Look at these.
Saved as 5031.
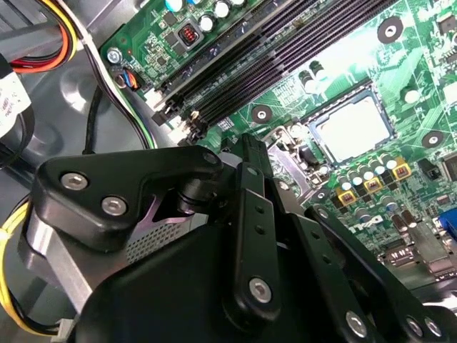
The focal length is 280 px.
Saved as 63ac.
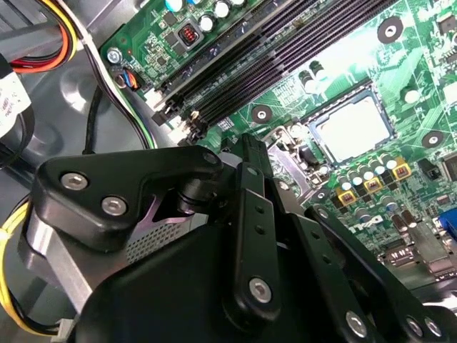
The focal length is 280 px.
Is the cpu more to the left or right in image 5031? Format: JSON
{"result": "right"}
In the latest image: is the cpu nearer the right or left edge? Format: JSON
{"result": "right"}
